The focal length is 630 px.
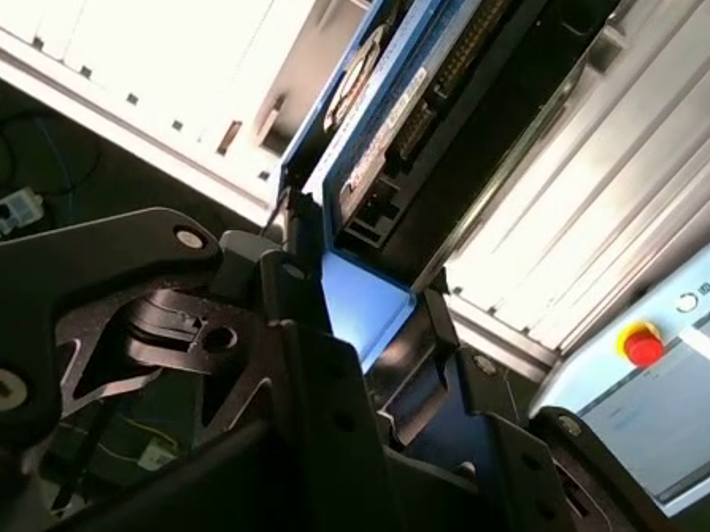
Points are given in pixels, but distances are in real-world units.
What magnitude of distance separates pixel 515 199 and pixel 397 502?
19.09 inches

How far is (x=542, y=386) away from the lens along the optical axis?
585mm

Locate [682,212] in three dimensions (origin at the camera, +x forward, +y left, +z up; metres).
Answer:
(0.545, -0.272, 0.044)

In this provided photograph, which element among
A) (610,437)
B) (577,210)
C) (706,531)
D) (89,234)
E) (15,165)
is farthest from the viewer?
(706,531)

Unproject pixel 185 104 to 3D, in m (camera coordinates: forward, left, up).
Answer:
(0.493, 0.134, 0.127)

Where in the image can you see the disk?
[358,80]

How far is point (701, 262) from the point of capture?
0.525 m

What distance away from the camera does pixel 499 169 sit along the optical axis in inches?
5.39

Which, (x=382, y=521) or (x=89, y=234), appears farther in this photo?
(x=89, y=234)

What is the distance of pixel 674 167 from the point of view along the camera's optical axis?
529mm

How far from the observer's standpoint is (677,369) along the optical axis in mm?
569

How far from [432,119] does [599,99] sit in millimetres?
419

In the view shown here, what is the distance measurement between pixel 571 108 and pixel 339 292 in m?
0.399

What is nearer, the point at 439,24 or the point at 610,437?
the point at 439,24

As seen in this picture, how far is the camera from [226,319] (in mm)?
110

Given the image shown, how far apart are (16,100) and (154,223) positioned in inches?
54.25

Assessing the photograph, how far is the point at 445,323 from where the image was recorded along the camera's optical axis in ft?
0.454

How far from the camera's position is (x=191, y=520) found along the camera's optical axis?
0.066 metres
